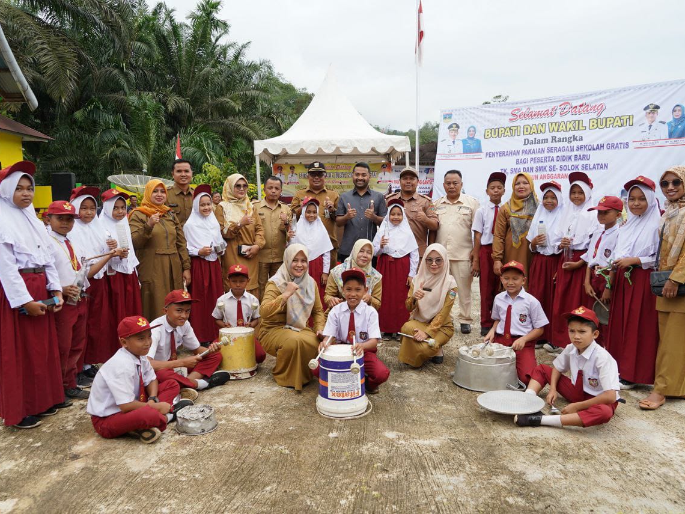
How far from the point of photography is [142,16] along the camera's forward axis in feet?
66.6

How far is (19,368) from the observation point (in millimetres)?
3295

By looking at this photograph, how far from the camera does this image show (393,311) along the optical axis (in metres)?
5.45

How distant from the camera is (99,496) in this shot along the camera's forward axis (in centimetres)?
254

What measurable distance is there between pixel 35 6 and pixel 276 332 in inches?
612

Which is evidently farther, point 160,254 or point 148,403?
point 160,254

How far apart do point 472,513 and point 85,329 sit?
11.1 ft

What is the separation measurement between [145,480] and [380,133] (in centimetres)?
796

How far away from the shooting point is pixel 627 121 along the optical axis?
7.87 metres

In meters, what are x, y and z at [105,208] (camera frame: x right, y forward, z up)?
(-2.32, 4.67, 0.47)

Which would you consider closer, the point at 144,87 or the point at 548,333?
the point at 548,333

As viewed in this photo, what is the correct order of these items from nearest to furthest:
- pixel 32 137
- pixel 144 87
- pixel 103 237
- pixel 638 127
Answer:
pixel 103 237
pixel 638 127
pixel 32 137
pixel 144 87

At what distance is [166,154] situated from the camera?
1807 centimetres

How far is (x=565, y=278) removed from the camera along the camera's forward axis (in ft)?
16.1

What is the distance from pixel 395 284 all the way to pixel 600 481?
3028mm

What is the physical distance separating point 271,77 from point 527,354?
75.0 ft

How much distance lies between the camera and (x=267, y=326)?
435 cm

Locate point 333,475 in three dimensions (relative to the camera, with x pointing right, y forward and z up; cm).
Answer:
(-5, 273, -126)

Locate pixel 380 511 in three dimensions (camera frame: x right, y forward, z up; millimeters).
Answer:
(194, 2404, -1289)

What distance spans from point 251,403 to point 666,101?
7804mm

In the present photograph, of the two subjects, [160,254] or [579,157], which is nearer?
[160,254]

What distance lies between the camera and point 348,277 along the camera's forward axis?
13.3 feet

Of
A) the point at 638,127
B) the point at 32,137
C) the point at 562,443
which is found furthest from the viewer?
the point at 32,137
